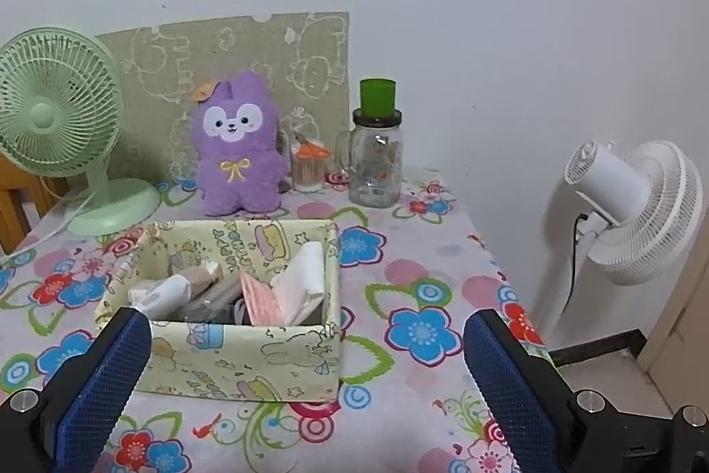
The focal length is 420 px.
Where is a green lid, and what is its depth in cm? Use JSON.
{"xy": [375, 93], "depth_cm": 55.3}
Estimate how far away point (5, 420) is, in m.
0.06
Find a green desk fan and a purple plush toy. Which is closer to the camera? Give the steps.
Green desk fan: at (51, 90), depth ~ 43.6 cm
Purple plush toy: at (235, 124), depth ~ 60.5 cm
Depths: 43.6 < 60.5
Closer: green desk fan
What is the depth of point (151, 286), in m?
0.34
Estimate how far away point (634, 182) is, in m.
0.56
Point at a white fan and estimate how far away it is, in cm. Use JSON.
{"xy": [645, 197], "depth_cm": 55.0}
